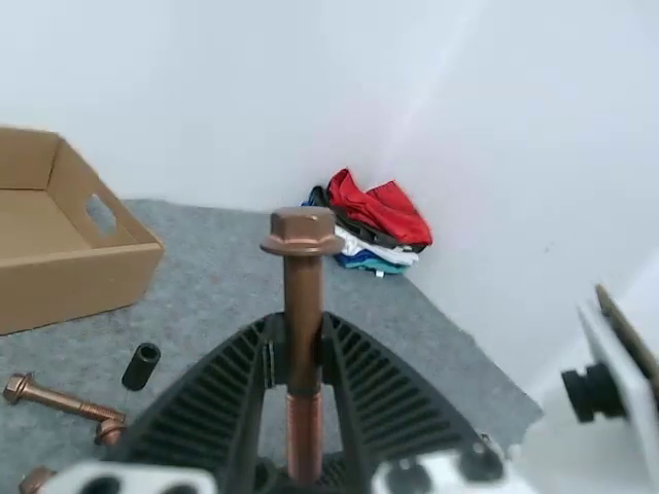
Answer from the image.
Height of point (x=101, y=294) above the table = 2.7 cm
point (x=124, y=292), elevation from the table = 2.4 cm
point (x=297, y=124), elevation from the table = 14.7 cm
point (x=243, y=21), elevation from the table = 23.8 cm
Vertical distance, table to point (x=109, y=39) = 16.9 cm
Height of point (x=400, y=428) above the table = 23.6 cm
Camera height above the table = 29.0 cm
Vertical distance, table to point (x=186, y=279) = 0.0 cm
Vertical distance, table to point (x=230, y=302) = 0.0 cm
